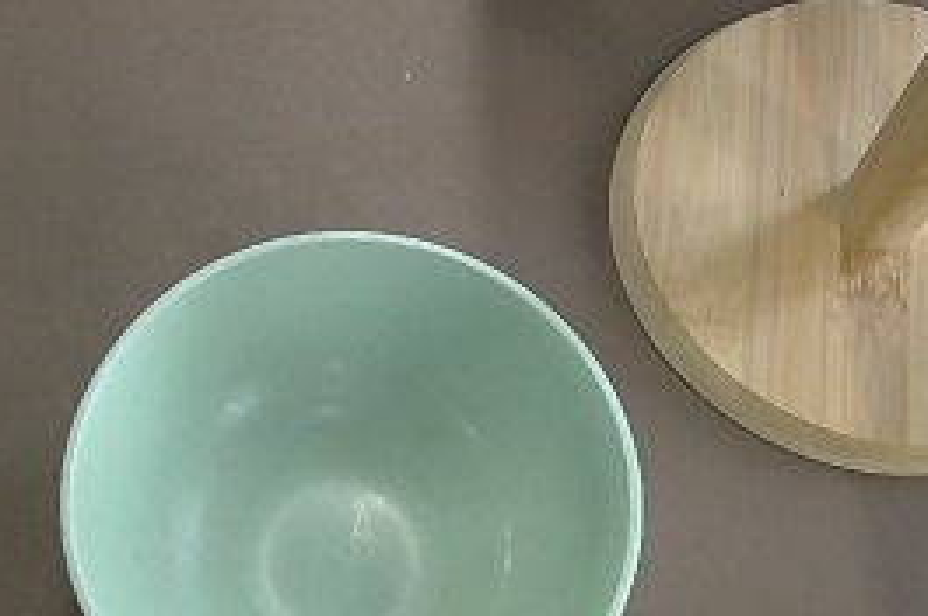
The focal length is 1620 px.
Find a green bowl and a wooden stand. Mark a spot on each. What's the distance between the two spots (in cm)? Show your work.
Green bowl: at (355, 509), depth ≈ 41.8 cm
Wooden stand: at (877, 232), depth ≈ 44.4 cm
Offset in the image plane ≈ 16.1 cm
Depth offset = 44.4 - 41.8 = 2.6 cm
Distance = √(offset in the image plane² + depth offset²) = √(16.1² + 2.6²) = 16.3 cm
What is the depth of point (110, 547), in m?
0.377
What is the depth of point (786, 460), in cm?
44.1
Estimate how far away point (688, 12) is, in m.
0.501
